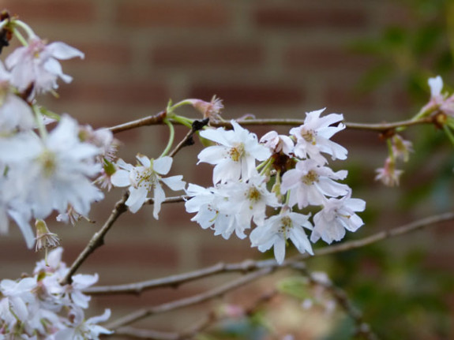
Query: Depth order question: does the drooping flower @ 39,65 come after the red brick @ 309,17 going away from the camera? Answer yes or no.
Result: no
Query: The flower cluster @ 285,182 and the spot at 65,141: which of them is farther from the lens?
Result: the flower cluster @ 285,182
Query: Farther one, the spot at 320,167 or the spot at 67,31?
Result: the spot at 67,31
Query: What distance separates the spot at 91,110 from the camera?
Result: 152.6 cm
Query: Say how far the drooping flower @ 39,65 is from the red brick @ 309,17.
Result: 106.0 cm
